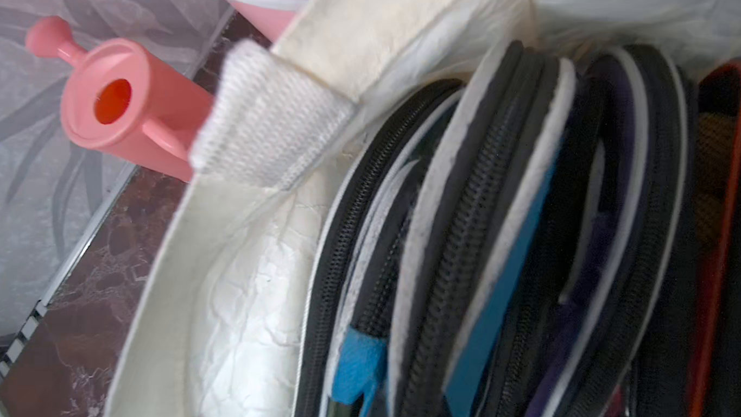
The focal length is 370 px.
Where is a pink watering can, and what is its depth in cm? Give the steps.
Position in the image: (136, 111)
Edges: (94, 149), (130, 41)
Apparent size = sqrt((130 - 94)^2 + (149 - 41)^2) = 114 px
True size: about 9.1 cm
Depth = focal length * true size / apparent size = 370 * 9.1 / 114 = 29.5 cm
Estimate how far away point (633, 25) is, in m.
0.138
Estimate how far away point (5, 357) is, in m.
0.450
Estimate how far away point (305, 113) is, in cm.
10.3
